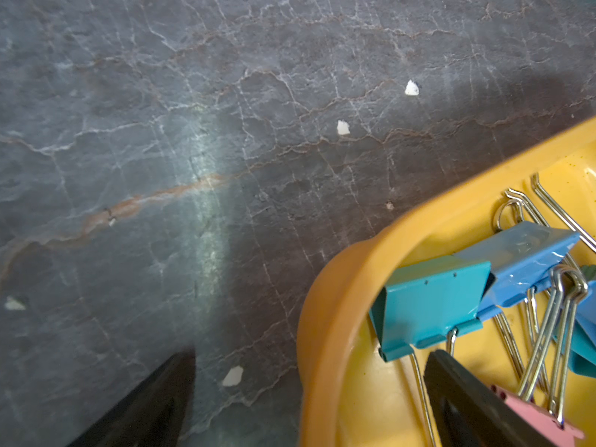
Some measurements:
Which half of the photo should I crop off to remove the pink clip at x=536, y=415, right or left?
Right.
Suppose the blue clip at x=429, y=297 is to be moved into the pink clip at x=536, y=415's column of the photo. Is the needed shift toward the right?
Yes.
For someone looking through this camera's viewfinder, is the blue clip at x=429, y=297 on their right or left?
Right.
